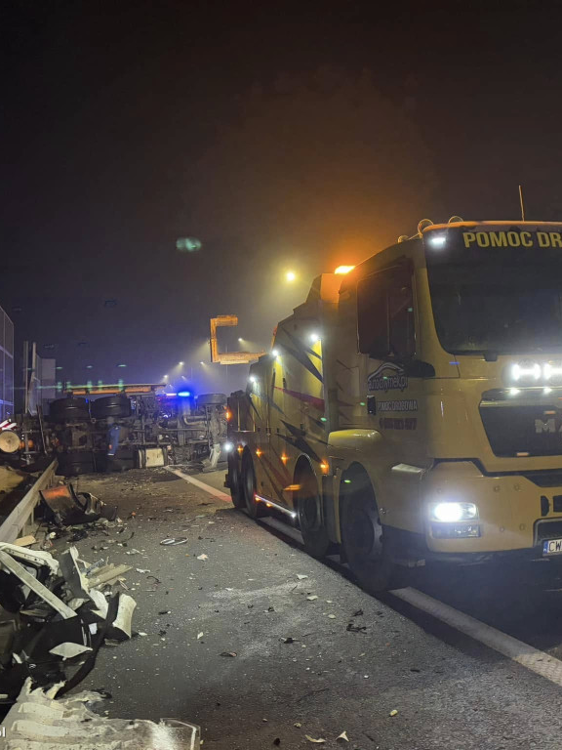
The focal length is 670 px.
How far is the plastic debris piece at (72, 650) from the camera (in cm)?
460.5
